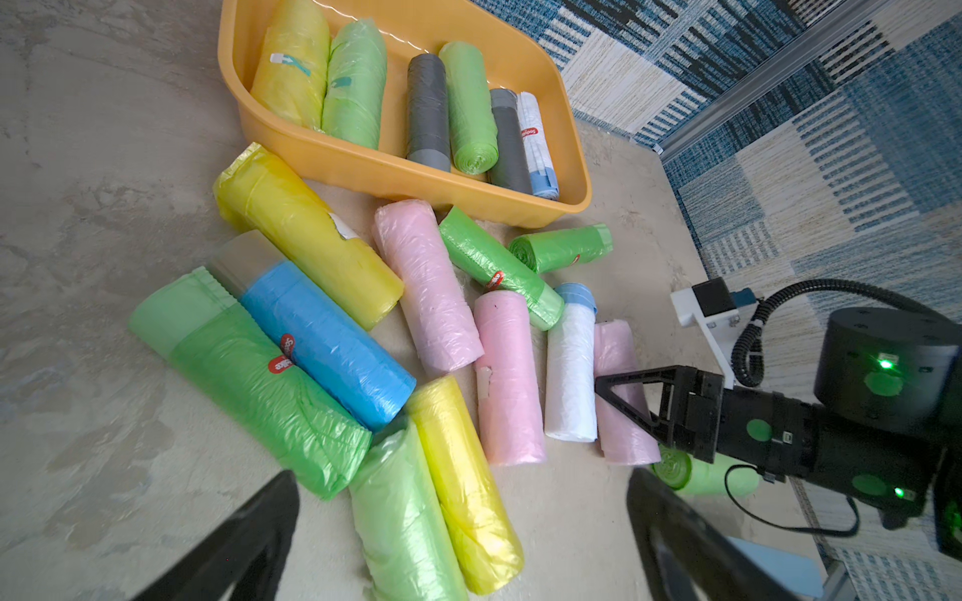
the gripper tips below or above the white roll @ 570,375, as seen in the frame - below
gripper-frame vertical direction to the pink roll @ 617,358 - down
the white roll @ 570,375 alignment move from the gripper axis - right by 99 mm, down by 120 mm
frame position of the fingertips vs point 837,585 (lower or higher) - higher
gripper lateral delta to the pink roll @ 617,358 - right by 155 mm
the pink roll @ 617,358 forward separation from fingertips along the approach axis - 214 mm
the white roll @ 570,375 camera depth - 314 mm
